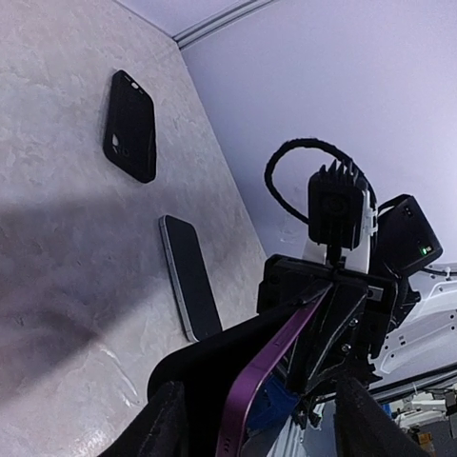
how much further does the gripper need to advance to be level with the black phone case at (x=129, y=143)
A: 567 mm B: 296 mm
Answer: B
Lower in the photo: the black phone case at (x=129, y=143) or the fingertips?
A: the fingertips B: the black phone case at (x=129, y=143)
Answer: A
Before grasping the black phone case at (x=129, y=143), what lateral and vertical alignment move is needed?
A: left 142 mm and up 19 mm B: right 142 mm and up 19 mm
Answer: A
